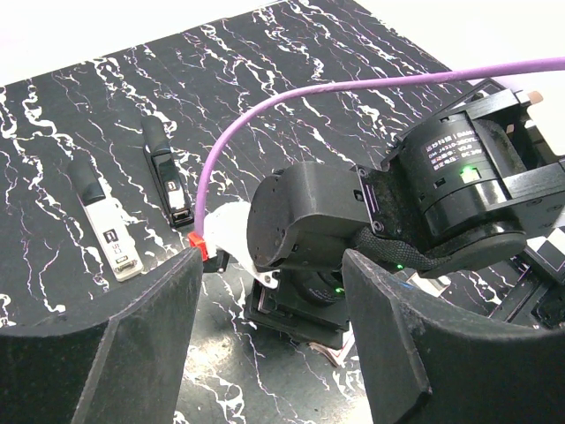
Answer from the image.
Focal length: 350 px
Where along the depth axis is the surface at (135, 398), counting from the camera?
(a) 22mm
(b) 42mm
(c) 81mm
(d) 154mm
c

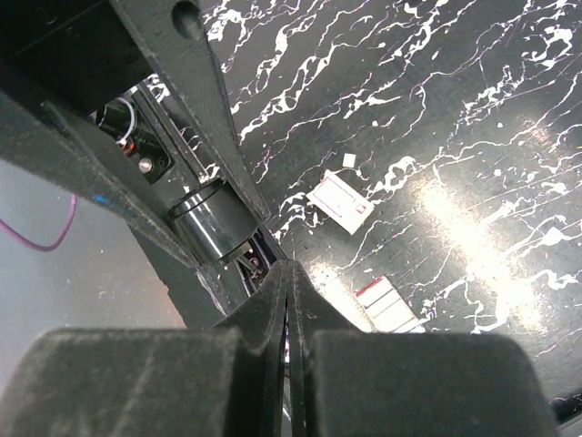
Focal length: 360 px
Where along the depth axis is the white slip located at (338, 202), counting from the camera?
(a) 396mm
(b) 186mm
a

